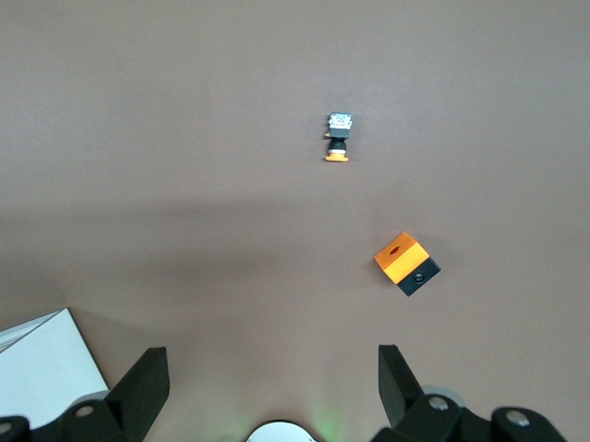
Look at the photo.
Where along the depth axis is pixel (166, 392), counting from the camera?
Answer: Approximately 153 millimetres
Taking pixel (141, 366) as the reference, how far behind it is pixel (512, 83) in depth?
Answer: Approximately 458 millimetres
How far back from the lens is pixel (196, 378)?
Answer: Approximately 712 millimetres
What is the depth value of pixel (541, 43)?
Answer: Approximately 575 millimetres
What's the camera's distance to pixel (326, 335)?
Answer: Approximately 688 millimetres
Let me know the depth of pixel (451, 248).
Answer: Approximately 649 millimetres
